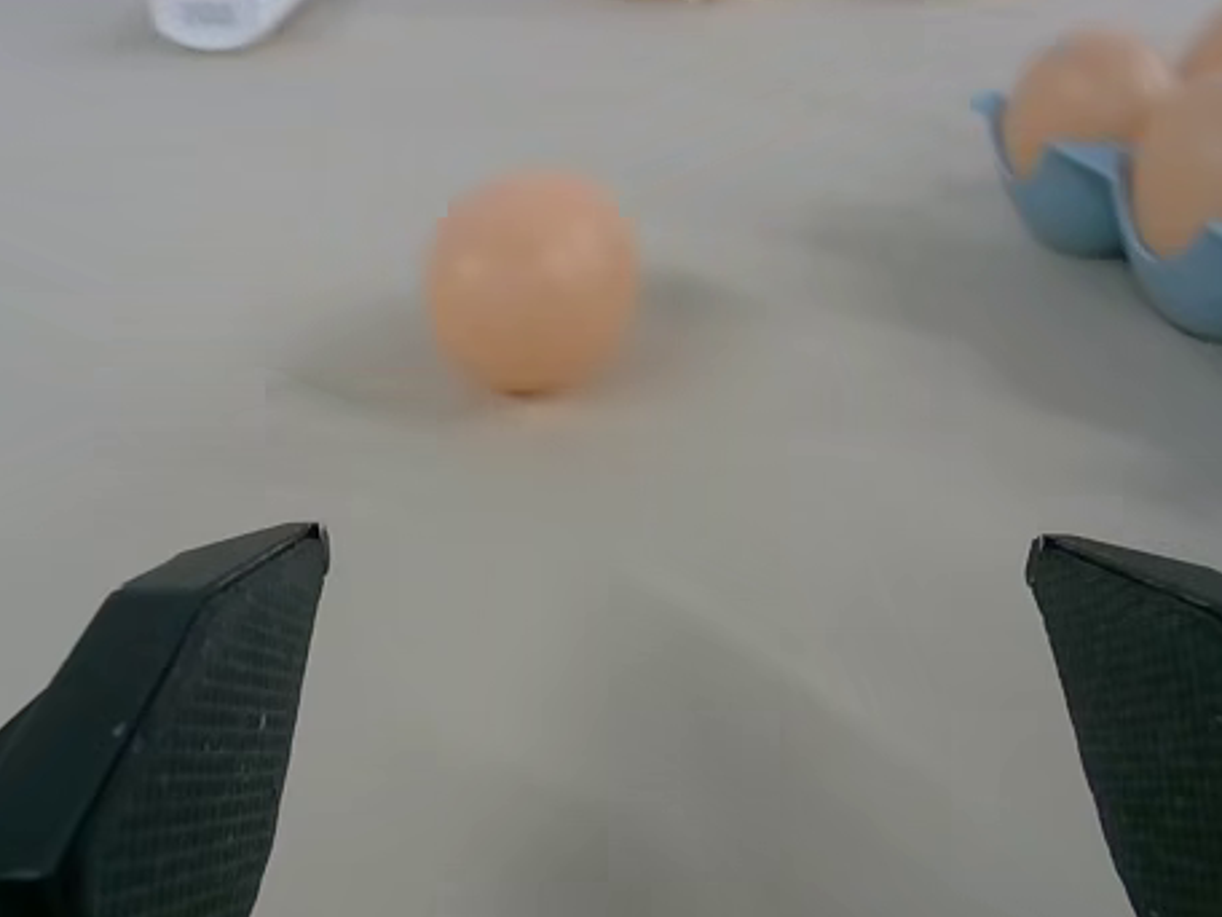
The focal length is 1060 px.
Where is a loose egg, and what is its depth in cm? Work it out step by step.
Location: (534, 282)
Opposite edges: (531, 172), (531, 395)
Size in pixels = 395 − 172 = 223 px
Physical size ≈ 4.2 cm
Depth = focal length × physical size ÷ size in pixels = 1060 × 4.2 ÷ 223 = 20.0 cm
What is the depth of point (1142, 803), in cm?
8.2
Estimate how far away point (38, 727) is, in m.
0.063
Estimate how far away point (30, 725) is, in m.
0.064
